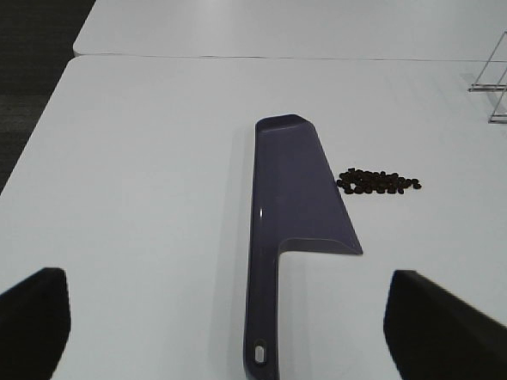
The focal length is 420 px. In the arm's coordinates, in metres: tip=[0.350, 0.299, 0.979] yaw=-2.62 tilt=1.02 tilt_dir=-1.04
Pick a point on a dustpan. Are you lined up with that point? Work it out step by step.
Dustpan: pixel (289, 201)
Going straight down, the gripper lands: below the image
Offset right in the image ≈ 0.068 m
Offset up in the image ≈ 0.229 m
Image right, in the arm's axes = (cos(yaw), sin(yaw)) = (cos(-2.62), sin(-2.62)) = (-0.867, -0.498)
Image up, in the arm's axes = (-sin(yaw), cos(yaw)) = (0.498, -0.867)
Move = offset right · image right + offset up · image up = 0.068 · (-0.867, -0.498) + 0.229 · (0.498, -0.867) = (0.055, -0.232) m
Target = tip + move = (0.350, 0.299) + (0.055, -0.232) = (0.405, 0.067) m
Length of the move = √(0.055² + (-0.232)²) = 0.238 m
Lined up (within 0.02 m)? 0.238 ≥ 0.02, so no
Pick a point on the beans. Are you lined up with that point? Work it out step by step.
Beans: pixel (378, 181)
Going straight down, the gripper lands: below the image
Offset right in the image ≈ 0.178 m
Offset up in the image ≈ 0.266 m
Image right, in the arm's axes = (cos(yaw), sin(yaw)) = (cos(-2.62), sin(-2.62)) = (-0.867, -0.498)
Image up, in the arm's axes = (-sin(yaw), cos(yaw)) = (0.498, -0.867)
Move = offset right · image right + offset up · image up = 0.178 · (-0.867, -0.498) + 0.266 · (0.498, -0.867) = (-0.022, -0.319) m
Target = tip + move = (0.350, 0.299) + (-0.022, -0.319) = (0.328, -0.020) m
Length of the move = √((-0.022)² + (-0.319)²) = 0.320 m
Lined up (within 0.02 m)? 0.320 ≥ 0.02, so no
